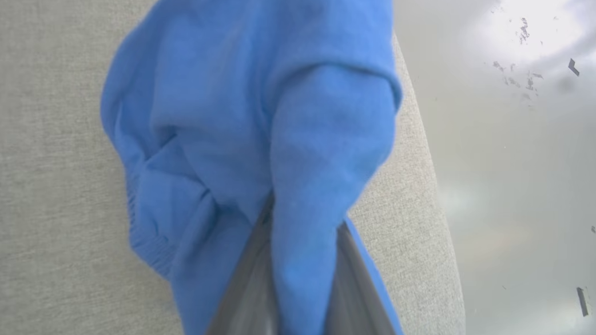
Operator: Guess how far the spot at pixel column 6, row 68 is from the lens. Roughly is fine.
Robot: Roughly 15 cm.
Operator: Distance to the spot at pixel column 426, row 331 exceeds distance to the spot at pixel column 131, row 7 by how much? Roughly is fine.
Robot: Roughly 3 cm.
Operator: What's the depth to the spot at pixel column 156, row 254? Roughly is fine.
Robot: Roughly 12 cm.
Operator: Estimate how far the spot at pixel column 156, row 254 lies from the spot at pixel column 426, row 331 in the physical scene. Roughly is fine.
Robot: Roughly 19 cm.
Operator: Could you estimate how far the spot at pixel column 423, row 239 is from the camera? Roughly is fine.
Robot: Roughly 22 cm.
